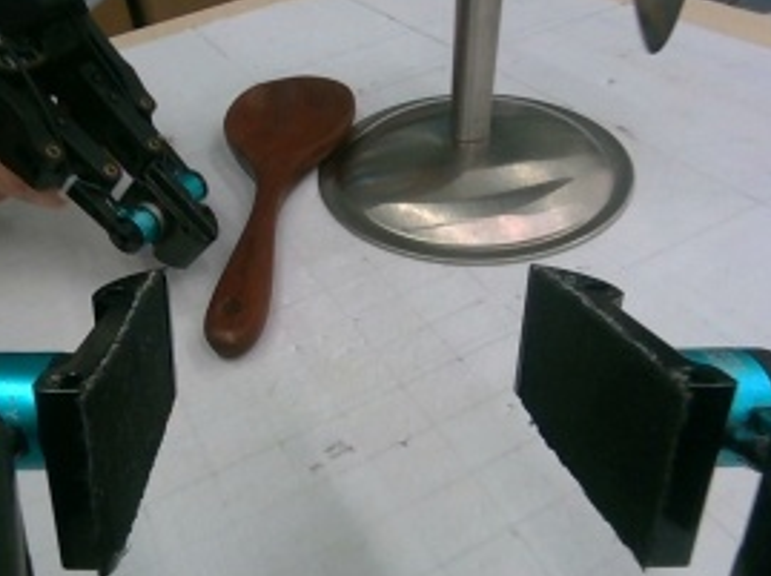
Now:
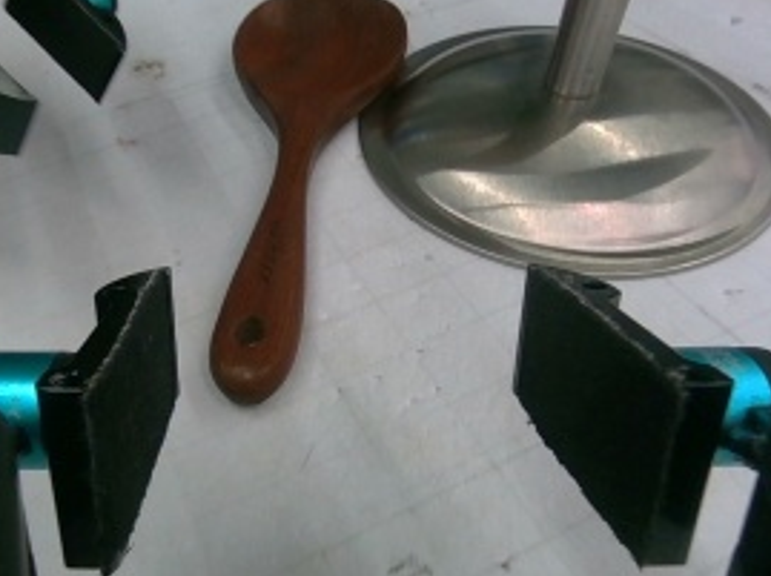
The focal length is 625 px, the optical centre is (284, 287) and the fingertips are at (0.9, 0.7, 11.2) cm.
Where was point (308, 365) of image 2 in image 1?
[274, 332]
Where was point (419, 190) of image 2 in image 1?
[362, 215]
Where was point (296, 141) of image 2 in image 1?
[268, 184]
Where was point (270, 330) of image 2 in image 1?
[246, 305]
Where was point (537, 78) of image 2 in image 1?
[446, 130]
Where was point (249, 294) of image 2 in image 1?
[231, 284]
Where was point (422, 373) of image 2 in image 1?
[355, 333]
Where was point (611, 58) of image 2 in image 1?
[493, 111]
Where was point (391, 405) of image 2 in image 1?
[332, 353]
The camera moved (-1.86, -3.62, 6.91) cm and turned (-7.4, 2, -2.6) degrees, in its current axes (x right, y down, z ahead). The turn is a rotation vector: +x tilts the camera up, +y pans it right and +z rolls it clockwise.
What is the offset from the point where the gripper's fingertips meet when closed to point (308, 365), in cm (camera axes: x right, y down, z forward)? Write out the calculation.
Match in image 1: (274, 332)
Lens distortion: small
With the camera's turn undone = (274, 332) rotated by (7.4, -2, 2.6) degrees = (252, 250)
Shift in y = 250 − 365 = -115 px
Pixels from centre = 250 − 287 = -37 px
Depth = (focal length × move down − pixels from centre × move ahead) ÷ shift = (625 × (-3.62) − (-37) × 6.91) ÷ (-115) = (-2262.5 − (-255.67)) ÷ (-115) = -2006.83 ÷ (-115) = 17.5 cm
Right of the camera = (x − centre x) × depth ÷ focal length = (308 − 284) × 17.5 ÷ 625 = 0.7 cm
Down from the camera = (y − centre y) × depth ÷ focal length = (365 − 287) × 17.5 ÷ 625 = 2.2 cm
From the fingertips = (right, down, depth) − fingertips = (0.7, 2.2, 17.5) − (0.9, 0.7, 11.2) = (-0.2, 1.5, 6.3) cm
Between the fingers? no
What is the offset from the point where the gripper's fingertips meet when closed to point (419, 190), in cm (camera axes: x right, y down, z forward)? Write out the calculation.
Match in image 1: (362, 215)
Lens distortion: small
With the camera's turn undone = (362, 215) rotated by (7.4, -2, 2.6) degrees = (347, 135)
Shift in x = 347 − 419 = -72 px
Pixels from centre = 347 − 284 = 63 px
Depth = (focal length × move right − pixels from centre × move ahead) ÷ shift = (625 × (-1.86) − 63 × 6.91) ÷ (-72) = (-1162.5 − 435.33) ÷ (-72) = -1597.83 ÷ (-72) = 22.2 cm
Right of the camera = (x − centre x) × depth ÷ focal length = (419 − 284) × 22.2 ÷ 625 = 4.8 cm
Down from the camera = (y − centre y) × depth ÷ focal length = (190 − 287) × 22.2 ÷ 625 = -3.4 cm
From the fingertips = (right, down, depth) − fingertips = (4.8, -3.4, 22.2) − (0.9, 0.7, 11.2) = (3.9, -4.1, 11.0) cm
Between the fingers? no
